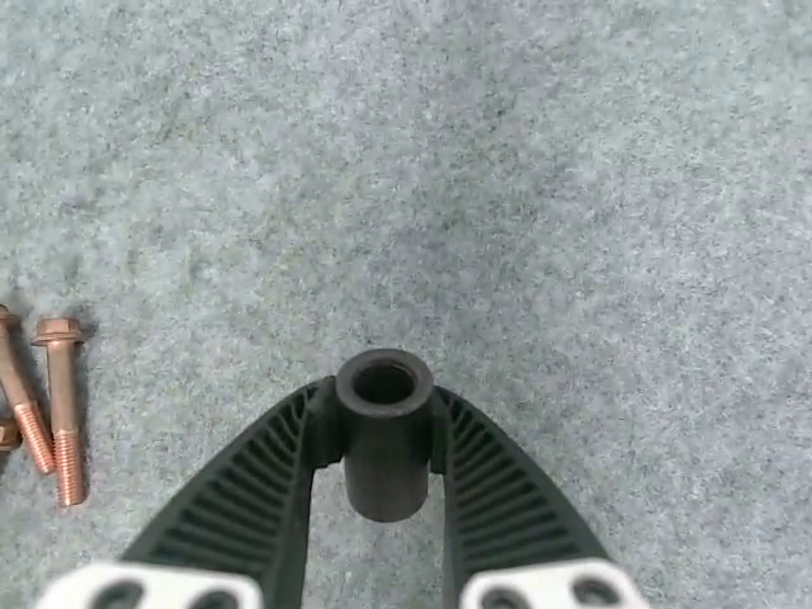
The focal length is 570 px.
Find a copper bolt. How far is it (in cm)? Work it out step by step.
Location: (57, 335)
Edges: (55, 319), (84, 499)
Apparent size = sqrt((84 - 55)^2 + (499 - 319)^2) = 182 px
Actual size ≈ 7.4 cm
Distance from the camera = focal length * actual size / apparent size = 570 * 7.4 / 182 = 23.2 cm
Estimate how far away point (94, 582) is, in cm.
7.1
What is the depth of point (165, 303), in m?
0.247
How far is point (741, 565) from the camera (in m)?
0.201
